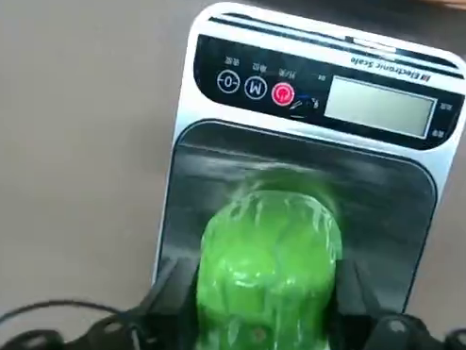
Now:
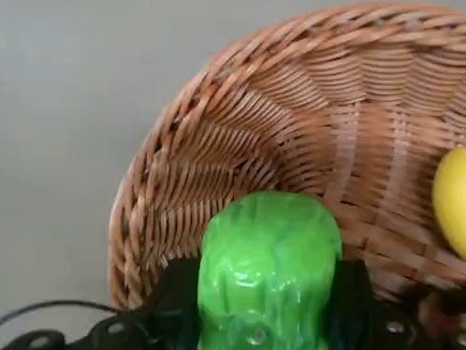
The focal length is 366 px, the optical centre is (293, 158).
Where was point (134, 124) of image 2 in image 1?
out of view
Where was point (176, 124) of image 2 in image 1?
out of view
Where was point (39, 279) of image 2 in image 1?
out of view
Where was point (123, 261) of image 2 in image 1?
out of view
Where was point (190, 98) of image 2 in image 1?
out of view
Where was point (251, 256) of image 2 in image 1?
moved
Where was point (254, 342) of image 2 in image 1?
moved
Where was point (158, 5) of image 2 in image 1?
out of view
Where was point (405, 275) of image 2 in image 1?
out of view
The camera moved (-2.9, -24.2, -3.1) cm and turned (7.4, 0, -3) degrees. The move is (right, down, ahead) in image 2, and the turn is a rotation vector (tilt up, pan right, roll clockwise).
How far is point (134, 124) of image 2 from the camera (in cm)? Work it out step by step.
In image 1: out of view, so can't triangulate
Depth ≈ 23.1 cm
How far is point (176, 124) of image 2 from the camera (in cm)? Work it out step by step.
In image 1: out of view, so can't triangulate
Depth ≈ 15.9 cm
